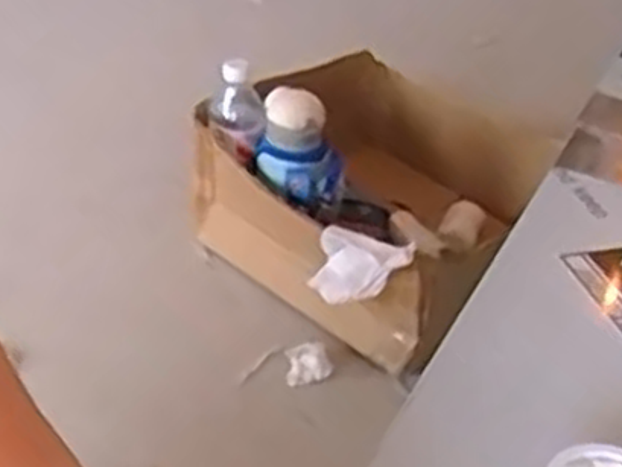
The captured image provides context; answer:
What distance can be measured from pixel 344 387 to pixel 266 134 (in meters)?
0.304

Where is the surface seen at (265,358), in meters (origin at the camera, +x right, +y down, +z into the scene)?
(-0.050, 0.139, 1.140)

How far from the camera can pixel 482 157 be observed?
133.2cm

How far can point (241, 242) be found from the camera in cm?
122.1

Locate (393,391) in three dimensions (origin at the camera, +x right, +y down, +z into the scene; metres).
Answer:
(0.091, 0.173, 1.112)

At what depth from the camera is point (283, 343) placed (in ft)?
3.861

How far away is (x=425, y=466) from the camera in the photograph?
1.573 ft

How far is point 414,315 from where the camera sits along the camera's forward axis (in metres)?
1.068

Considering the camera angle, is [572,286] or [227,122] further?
[227,122]

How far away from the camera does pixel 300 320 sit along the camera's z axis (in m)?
1.188

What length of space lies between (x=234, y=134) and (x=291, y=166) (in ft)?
0.278

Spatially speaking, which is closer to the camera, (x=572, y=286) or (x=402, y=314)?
(x=572, y=286)

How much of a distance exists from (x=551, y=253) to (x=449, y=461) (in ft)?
0.492

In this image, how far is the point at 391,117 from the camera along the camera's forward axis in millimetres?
1422

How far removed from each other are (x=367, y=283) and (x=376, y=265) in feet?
0.083

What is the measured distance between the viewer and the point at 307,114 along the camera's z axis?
1.174 metres

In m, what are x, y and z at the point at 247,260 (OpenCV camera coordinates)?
(-0.075, 0.033, 1.223)

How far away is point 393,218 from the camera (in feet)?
4.242

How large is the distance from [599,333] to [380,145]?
94.2cm

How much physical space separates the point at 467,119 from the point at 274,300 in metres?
0.356
